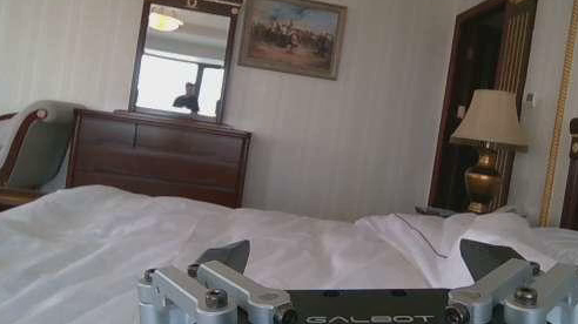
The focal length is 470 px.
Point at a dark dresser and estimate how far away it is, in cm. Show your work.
Position in the image: (145, 154)
Edges: (72, 146), (244, 167)
Apparent size = √((244 − 72)² + (167 − 146)²) = 173 px
Actual size ≈ 111.5 cm
Depth = focal length × actual size ÷ apparent size = 470 × 111.5 ÷ 173 = 302.9 cm
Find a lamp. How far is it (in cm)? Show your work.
Position in the image: (489, 126)
Edges: (465, 186), (513, 94)
Apparent size = √((513 − 465)² + (186 − 94)²) = 104 px
Actual size ≈ 57.7 cm
Depth = focal length × actual size ÷ apparent size = 470 × 57.7 ÷ 104 = 260.8 cm
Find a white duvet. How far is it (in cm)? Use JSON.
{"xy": [48, 269], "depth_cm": 84.7}
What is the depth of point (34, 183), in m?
2.985
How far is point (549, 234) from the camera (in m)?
1.795
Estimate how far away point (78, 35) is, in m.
3.372
